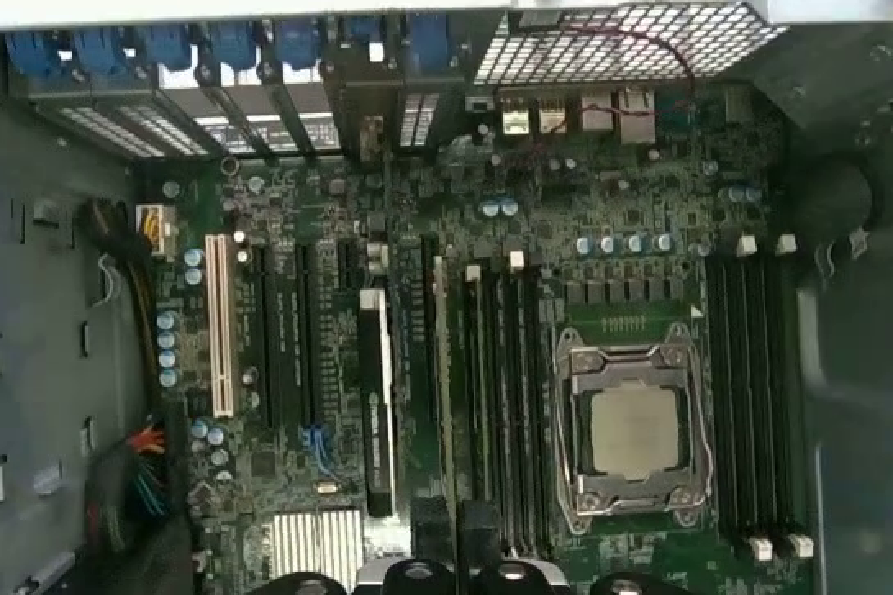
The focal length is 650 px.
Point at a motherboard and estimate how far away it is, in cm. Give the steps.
Pixel: (528, 323)
Opposite edges: (163, 396), (793, 358)
Apparent size = √((793 - 163)² + (396 - 358)²) = 631 px
Real size ≈ 31.4 cm
Distance from the camera = focal length · real size / apparent size = 650 · 31.4 / 631 = 32.3 cm
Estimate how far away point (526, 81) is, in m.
0.28
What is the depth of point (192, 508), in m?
0.30
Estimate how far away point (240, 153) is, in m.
0.31
